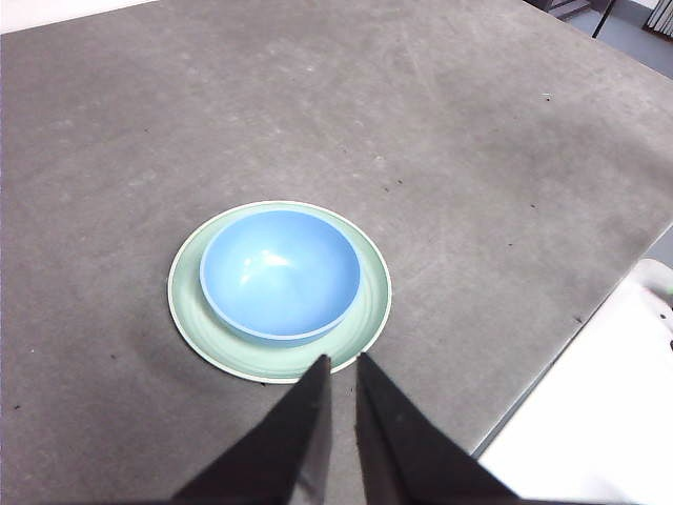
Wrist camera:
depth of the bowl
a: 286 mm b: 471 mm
b
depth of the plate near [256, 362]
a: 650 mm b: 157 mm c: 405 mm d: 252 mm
c
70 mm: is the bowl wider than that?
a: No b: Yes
b
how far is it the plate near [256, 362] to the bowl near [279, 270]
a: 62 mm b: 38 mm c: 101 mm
c
